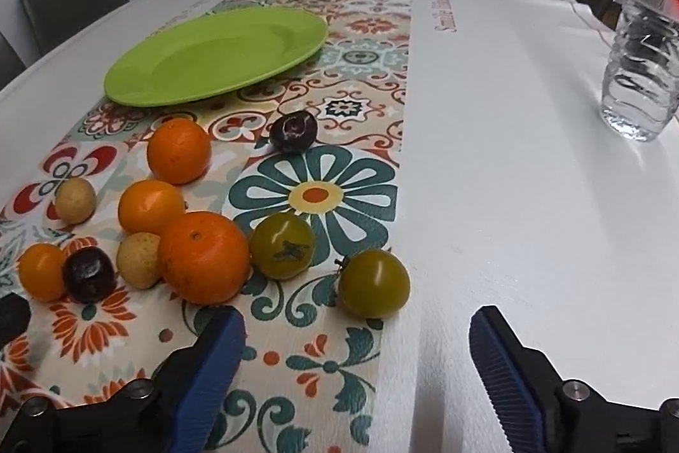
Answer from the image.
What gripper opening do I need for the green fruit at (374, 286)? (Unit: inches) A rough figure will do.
1 inch.

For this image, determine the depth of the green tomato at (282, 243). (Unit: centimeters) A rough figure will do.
16 centimeters.

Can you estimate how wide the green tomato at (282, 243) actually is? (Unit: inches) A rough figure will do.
1 inch.

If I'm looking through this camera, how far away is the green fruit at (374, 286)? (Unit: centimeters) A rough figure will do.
15 centimeters.

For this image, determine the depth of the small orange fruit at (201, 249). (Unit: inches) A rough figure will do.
6 inches.

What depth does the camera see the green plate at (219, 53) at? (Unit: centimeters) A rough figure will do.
35 centimeters.

